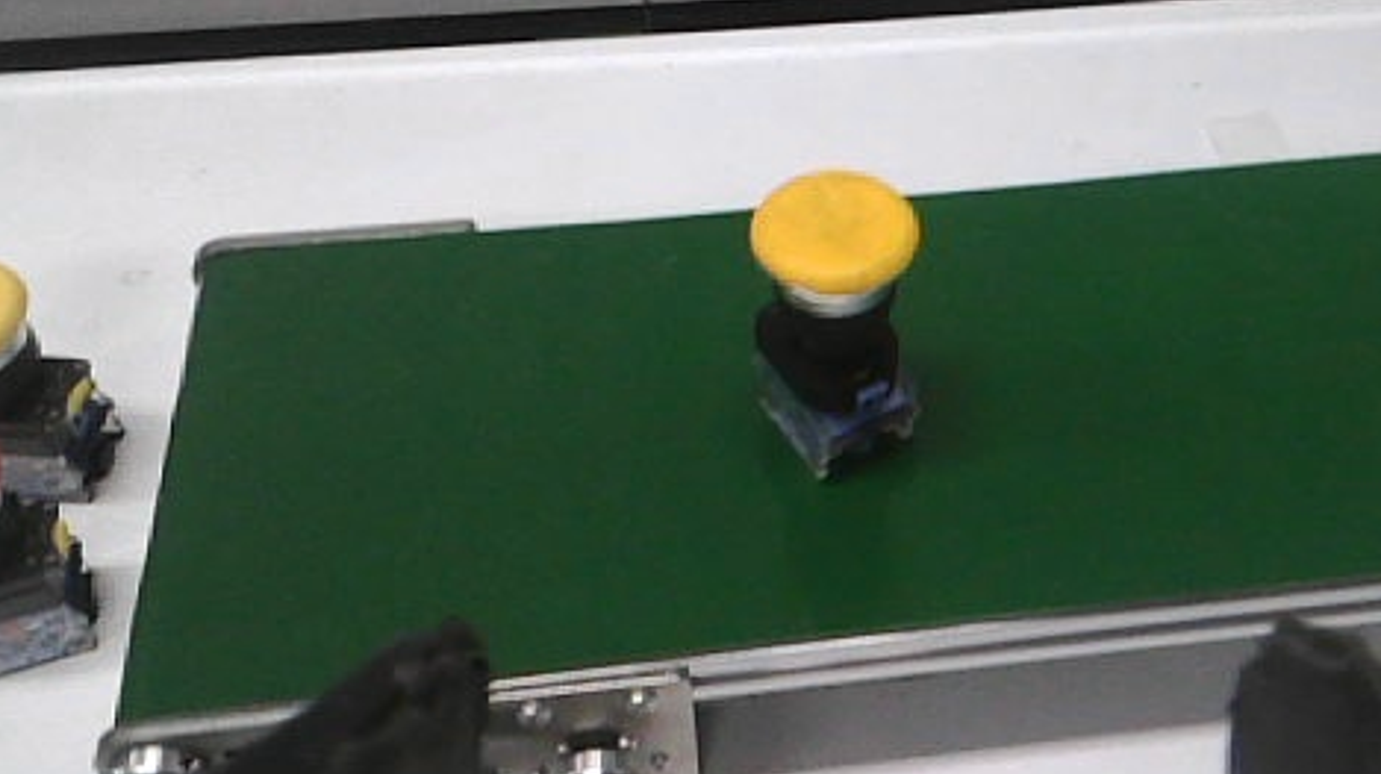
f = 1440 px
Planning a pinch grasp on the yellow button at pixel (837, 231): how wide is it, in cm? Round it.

4

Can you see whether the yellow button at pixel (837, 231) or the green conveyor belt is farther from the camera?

green conveyor belt

